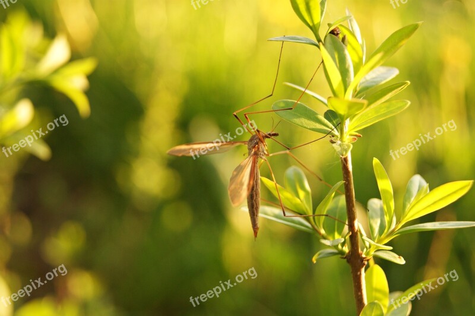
* **spatial distance the point at (300, 113) to the crane fly at (250, 163):** 4.3cm.
* **distant one of the point at (308, 121), the crane fly at (250, 163):** The crane fly at (250, 163).
* **est. distance the point at (359, 60) to the point at (308, 121):** 1.4cm.
* **lens-to-point at (332, 35) distance:** 12.5cm.
* **the point at (300, 113) distance from lens:** 13.1cm.
* **distance camera to the point at (359, 60):** 12.8cm.
